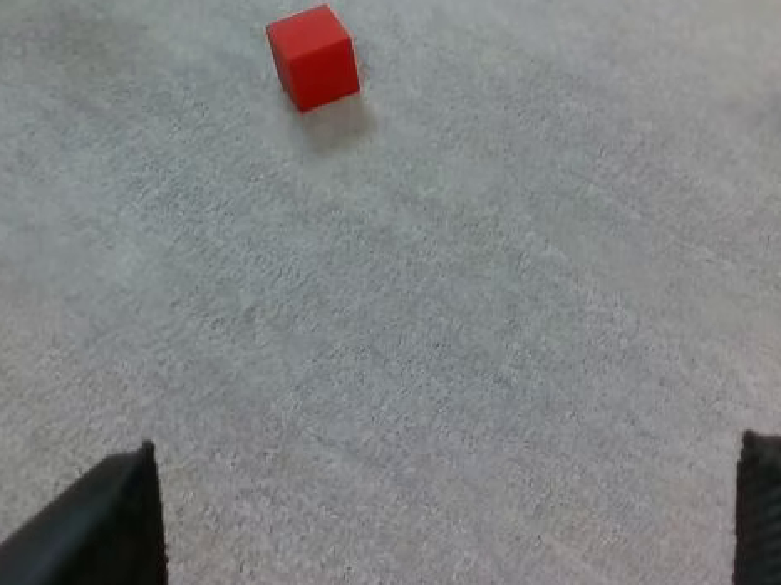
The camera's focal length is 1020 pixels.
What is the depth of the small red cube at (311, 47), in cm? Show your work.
True span ≈ 5.3 cm
Opposite edges: (299, 14), (330, 101)
Apparent span = sqrt((330 - 299)^2 + (101 - 14)^2) = 92 px
Depth = focal length * true span / apparent span = 1020 * 5.3 / 92 = 58.8 cm
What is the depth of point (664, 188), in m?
0.532
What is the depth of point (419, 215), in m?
0.544
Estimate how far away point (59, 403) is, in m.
0.497
